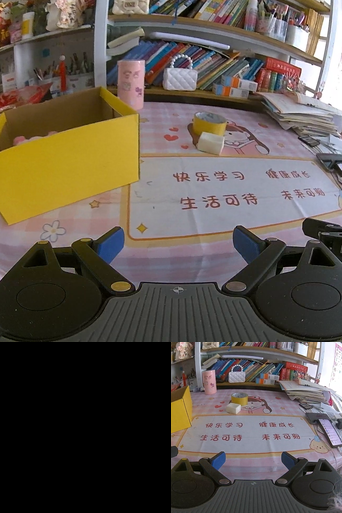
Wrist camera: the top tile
Tell me the distance between the camera and the yellow tape roll at 209,123. I need it in cm.
45.1 cm
What is the distance between the camera and the cream block at 210,143 in cm?
40.3 cm
distance from camera to the yellow cardboard box at 57,168 in cm?
22.4 cm
Quick one: pixel 187,44 nearer the lens than pixel 276,176? Answer yes or no.
no
What depth does the camera see pixel 55,221 at in cm?
23.8 cm
